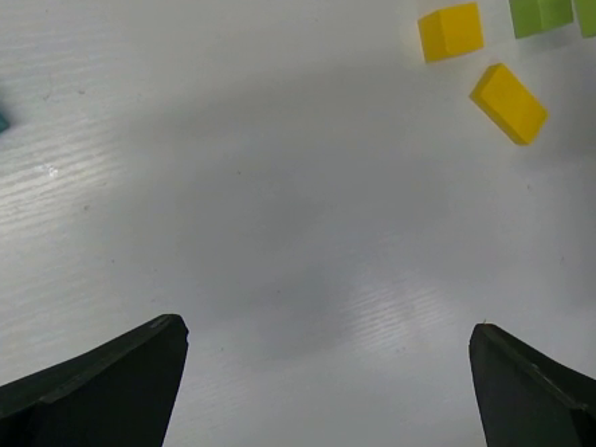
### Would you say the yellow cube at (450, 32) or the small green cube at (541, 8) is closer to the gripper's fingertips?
yellow cube

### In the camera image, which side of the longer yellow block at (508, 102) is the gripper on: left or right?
left

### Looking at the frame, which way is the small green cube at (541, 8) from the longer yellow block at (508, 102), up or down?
up

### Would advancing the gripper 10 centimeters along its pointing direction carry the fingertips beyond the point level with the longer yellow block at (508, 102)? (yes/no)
no

